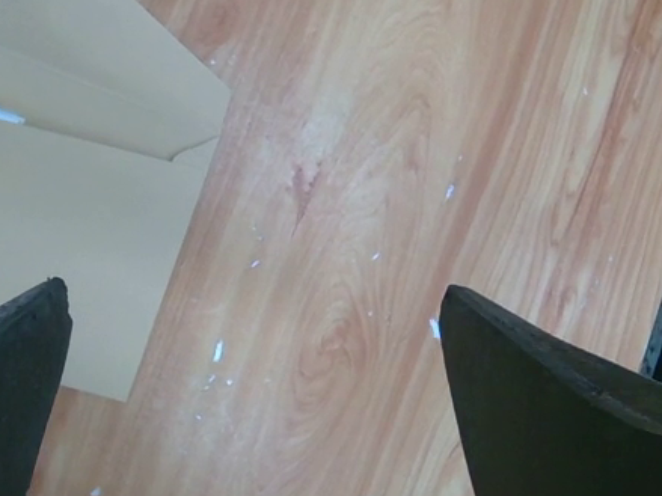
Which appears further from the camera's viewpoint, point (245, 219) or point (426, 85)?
point (426, 85)

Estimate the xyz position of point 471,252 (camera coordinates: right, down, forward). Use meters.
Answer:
(0.063, 0.002, 0.306)

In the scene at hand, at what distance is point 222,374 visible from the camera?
261 millimetres

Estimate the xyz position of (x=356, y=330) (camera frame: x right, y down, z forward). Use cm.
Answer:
(1.0, 3.5, 28.4)

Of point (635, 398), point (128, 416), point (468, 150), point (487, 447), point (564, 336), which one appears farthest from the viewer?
point (564, 336)

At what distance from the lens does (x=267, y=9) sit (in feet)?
0.861

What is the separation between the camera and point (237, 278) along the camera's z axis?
0.859ft

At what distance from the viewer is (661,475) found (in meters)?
0.073

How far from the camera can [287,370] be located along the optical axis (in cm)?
27.2

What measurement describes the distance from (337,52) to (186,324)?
13.0 centimetres

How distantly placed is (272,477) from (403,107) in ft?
0.547

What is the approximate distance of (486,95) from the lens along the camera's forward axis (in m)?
0.306

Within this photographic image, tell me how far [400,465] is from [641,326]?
148 mm

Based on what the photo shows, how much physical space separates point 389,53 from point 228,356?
0.482 feet

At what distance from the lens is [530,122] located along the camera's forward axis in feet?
1.038

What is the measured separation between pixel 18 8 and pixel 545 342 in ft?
0.689

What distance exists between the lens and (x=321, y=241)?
0.906 ft

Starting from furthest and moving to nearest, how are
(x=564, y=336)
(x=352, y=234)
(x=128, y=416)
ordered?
(x=564, y=336) → (x=352, y=234) → (x=128, y=416)

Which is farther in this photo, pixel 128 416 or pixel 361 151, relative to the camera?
pixel 361 151

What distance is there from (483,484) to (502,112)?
219 millimetres

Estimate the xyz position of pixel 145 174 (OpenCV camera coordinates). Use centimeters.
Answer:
(-7.1, -2.8, 24.3)

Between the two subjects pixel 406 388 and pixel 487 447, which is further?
pixel 406 388

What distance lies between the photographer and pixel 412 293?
0.294 m
